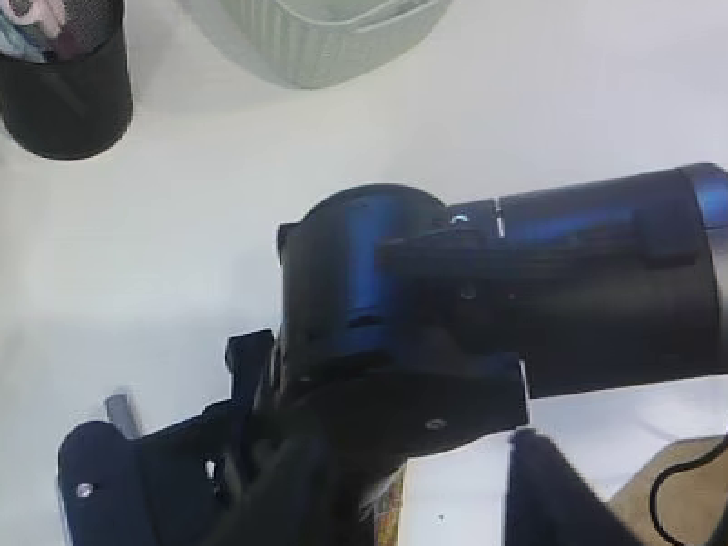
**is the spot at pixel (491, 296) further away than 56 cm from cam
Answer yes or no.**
no

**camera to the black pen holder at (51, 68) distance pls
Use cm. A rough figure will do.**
It's 49 cm away.

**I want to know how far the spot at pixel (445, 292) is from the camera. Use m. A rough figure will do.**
Its depth is about 0.25 m.

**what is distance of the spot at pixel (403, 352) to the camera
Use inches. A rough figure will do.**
Somewhere near 9 in.

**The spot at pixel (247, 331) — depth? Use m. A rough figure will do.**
About 0.55 m.

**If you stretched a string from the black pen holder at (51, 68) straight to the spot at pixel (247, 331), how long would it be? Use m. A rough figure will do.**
About 0.19 m apart.

